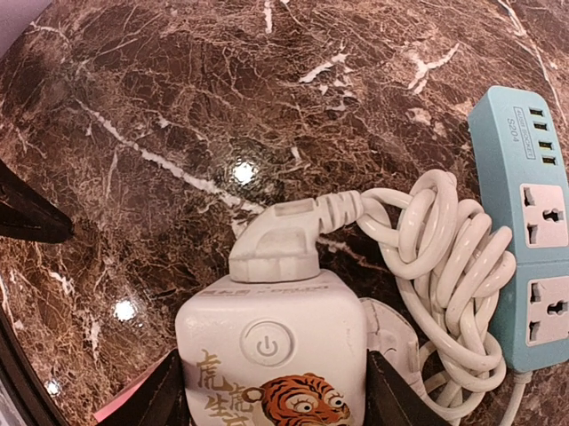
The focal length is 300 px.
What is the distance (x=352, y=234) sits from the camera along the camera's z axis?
16.0cm

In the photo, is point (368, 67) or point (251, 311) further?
point (368, 67)

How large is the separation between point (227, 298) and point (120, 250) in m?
0.127

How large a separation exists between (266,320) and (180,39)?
22.7 cm

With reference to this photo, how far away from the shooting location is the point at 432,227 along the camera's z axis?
0.110m

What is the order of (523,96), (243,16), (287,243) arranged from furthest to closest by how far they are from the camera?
(243,16) → (523,96) → (287,243)

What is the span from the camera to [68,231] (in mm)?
97

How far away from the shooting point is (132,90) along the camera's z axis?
0.672 feet

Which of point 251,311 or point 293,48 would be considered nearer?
point 251,311

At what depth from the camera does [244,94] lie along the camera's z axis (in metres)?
0.188

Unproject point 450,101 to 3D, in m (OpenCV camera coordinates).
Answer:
(0.114, -0.073, 0.168)

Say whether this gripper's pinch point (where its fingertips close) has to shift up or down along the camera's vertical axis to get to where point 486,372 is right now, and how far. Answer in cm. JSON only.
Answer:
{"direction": "down", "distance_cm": 2.2}

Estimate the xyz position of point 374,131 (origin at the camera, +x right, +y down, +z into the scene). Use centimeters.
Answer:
(5.8, -4.9, 17.1)

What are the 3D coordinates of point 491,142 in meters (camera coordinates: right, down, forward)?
(0.117, -0.039, 0.135)

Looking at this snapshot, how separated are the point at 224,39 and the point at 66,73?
0.554 ft

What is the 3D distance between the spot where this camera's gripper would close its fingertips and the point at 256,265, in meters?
0.036

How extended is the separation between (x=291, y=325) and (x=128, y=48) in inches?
10.28

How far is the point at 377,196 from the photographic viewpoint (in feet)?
0.423

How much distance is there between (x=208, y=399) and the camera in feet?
0.258

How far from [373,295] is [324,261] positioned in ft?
0.106

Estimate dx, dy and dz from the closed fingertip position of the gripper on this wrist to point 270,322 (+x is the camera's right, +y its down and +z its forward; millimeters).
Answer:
(-2, -22, -14)

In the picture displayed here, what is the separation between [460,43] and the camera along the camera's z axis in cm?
17.7

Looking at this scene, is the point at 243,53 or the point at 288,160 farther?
the point at 243,53

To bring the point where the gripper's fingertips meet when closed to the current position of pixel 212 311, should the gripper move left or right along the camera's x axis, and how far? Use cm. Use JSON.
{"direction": "left", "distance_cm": 1.8}

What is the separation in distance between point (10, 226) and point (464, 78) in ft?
0.891

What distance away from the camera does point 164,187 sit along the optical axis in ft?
0.596

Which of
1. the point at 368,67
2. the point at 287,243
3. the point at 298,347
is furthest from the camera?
the point at 368,67
